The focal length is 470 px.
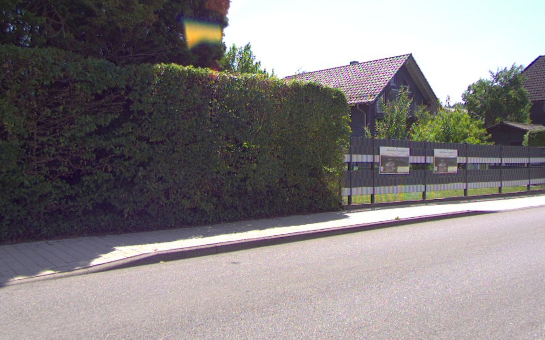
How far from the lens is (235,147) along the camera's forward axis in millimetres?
9335

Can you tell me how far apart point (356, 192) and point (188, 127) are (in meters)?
6.67

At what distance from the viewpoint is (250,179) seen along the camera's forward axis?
9724mm

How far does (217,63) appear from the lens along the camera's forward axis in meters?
10.9

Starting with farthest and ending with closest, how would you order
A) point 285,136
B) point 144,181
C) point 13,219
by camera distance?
point 285,136 > point 144,181 > point 13,219

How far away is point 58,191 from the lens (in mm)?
7057

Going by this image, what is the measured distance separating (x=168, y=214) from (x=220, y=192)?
3.98 ft

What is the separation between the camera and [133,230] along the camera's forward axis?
7.81 m

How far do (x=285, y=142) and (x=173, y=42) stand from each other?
10.1ft

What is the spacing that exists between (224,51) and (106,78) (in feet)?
17.5

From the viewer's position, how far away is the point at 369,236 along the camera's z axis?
8.63 m

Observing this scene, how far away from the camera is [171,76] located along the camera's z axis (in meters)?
8.07

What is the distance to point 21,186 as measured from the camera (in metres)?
6.59

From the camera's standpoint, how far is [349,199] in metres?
12.4

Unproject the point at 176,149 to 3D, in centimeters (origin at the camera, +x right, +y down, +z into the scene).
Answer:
(-171, -36, 826)

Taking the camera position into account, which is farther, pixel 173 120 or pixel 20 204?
pixel 173 120

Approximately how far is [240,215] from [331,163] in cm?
308

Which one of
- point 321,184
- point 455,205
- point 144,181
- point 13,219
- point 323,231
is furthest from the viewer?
point 455,205

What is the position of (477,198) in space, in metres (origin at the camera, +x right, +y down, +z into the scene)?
(6.14, 0.81, 15.61)

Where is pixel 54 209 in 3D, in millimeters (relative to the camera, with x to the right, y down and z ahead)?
(-3512, 627, 7257)

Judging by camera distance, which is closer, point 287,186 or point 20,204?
point 20,204

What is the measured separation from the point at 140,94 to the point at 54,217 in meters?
2.37

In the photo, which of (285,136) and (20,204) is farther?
(285,136)
